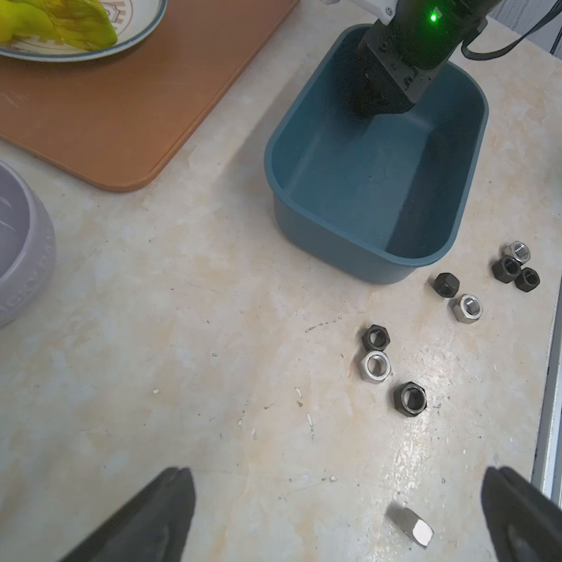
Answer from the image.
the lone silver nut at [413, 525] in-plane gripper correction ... 61 millimeters to the right; 151 millimeters down
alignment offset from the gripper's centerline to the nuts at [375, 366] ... 40 millimeters to the right; 79 millimeters down
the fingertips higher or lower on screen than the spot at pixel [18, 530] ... higher
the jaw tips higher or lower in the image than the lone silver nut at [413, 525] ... higher
